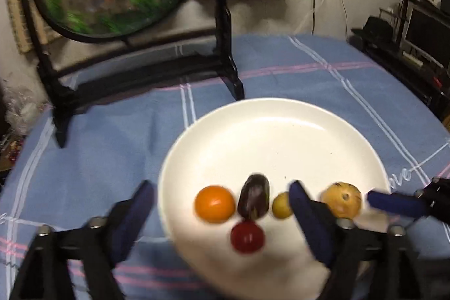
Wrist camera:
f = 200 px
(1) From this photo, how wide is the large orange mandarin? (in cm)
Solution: Roughly 3.6 cm.
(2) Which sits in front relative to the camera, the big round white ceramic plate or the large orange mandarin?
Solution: Pretty sure it's the large orange mandarin.
